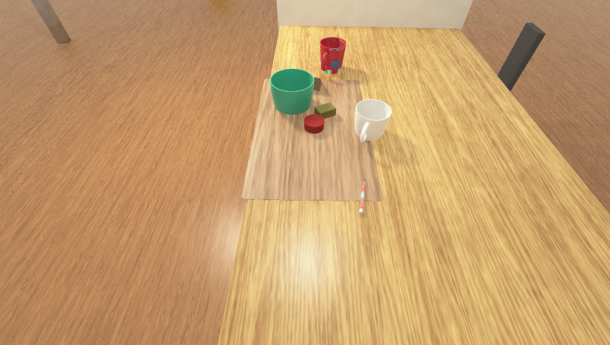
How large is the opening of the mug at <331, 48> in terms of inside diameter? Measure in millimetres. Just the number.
83
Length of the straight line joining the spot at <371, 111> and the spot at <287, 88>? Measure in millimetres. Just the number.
284
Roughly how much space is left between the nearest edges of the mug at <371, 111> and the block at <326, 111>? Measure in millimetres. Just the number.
71
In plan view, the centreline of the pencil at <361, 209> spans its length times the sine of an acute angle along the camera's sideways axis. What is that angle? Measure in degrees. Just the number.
12
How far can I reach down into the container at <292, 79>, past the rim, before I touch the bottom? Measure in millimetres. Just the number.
77
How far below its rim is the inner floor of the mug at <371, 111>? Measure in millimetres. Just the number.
69
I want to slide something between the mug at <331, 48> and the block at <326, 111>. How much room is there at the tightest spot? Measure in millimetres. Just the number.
180
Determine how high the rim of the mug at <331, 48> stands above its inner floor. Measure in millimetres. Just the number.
91
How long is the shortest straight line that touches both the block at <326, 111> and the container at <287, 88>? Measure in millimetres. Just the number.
22
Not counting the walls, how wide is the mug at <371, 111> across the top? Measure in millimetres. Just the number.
90
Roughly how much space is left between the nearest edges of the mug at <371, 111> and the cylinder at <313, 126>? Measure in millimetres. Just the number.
83
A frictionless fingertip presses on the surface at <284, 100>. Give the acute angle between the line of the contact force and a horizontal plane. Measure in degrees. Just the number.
3
